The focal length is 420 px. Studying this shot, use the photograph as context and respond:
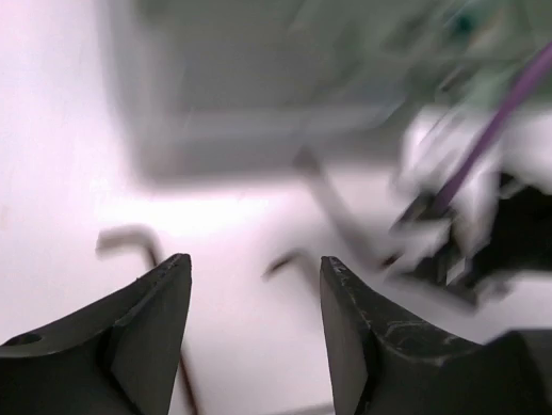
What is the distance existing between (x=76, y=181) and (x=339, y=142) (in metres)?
0.261

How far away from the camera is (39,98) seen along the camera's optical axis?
37.4 cm

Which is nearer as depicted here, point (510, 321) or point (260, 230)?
point (260, 230)

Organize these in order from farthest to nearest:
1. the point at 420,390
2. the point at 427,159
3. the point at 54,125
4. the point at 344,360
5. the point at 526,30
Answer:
1. the point at 526,30
2. the point at 54,125
3. the point at 427,159
4. the point at 344,360
5. the point at 420,390

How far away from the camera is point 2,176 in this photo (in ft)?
1.171

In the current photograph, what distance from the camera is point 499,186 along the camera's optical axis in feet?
0.907

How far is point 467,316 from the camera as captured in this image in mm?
454

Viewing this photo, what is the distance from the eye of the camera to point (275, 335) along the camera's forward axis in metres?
0.398

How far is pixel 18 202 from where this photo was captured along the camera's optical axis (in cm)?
35.7

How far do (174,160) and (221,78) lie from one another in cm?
9.7

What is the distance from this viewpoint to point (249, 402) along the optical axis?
0.383 meters

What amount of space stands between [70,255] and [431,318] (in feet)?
1.190

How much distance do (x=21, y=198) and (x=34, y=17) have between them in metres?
0.170

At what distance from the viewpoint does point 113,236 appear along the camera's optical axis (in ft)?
1.226

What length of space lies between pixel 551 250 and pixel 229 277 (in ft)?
0.846

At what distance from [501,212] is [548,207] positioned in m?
0.028

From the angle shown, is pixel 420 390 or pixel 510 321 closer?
pixel 420 390

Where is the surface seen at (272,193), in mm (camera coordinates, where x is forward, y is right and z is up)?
(418, -4, 14)

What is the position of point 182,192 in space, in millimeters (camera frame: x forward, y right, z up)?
(395, -88, 14)

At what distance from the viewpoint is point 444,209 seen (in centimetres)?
23.7

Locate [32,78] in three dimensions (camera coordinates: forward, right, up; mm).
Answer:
(375, -221, 117)

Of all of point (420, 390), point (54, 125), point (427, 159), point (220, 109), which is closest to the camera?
point (420, 390)

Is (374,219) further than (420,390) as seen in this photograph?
Yes
